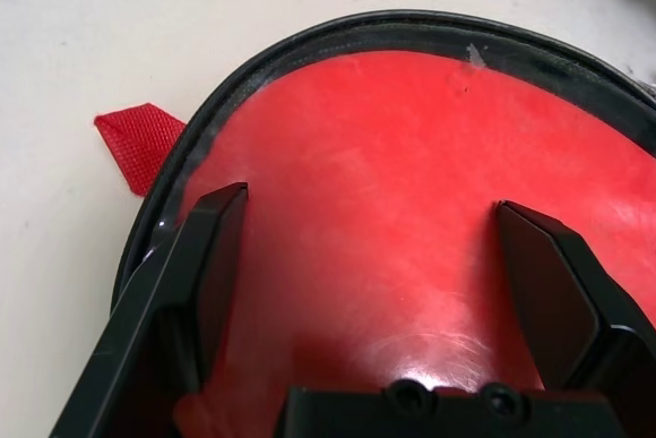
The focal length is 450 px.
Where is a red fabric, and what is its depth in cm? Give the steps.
Pixel: (140, 135)
Edge pixels: (116, 163), (150, 104)
Size in the image = √((150 - 116)² + (163 - 104)²) = 68 px
True size ≈ 2.4 cm
Depth = focal length · true size / size in the image = 450 · 2.4 / 68 = 15.9 cm
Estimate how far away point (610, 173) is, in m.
0.137
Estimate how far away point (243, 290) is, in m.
0.113
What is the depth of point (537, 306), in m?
0.102
